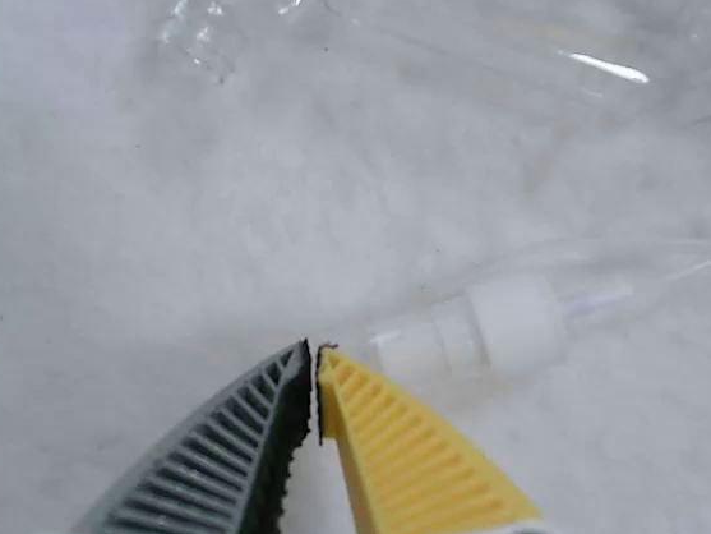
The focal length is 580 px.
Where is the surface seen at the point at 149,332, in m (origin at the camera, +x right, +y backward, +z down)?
(-0.057, -0.161, 0.018)

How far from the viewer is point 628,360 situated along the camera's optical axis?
14.2 cm

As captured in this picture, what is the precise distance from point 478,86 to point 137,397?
127mm

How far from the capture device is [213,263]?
16.1 cm

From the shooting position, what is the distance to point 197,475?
0.089 metres

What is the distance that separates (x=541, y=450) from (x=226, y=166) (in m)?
0.113

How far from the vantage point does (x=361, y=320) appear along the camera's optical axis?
0.153 m

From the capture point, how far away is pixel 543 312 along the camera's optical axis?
0.142 m

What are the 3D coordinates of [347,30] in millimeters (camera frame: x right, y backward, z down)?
(-2, -165, -68)

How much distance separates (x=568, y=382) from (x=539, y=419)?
0.038ft

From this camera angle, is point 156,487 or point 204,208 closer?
point 156,487

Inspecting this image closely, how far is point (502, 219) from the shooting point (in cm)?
15.2

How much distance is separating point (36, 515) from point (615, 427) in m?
0.153

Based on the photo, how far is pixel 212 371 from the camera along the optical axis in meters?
0.157

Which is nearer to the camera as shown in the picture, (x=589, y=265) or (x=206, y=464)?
(x=206, y=464)

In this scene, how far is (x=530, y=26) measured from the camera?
15.9cm

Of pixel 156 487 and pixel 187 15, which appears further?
pixel 187 15

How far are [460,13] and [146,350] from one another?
0.129m

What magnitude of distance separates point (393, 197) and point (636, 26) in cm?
7.8

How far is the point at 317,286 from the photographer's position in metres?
0.156

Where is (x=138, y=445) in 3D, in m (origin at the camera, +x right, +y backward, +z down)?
(-0.059, -0.156, 0.048)
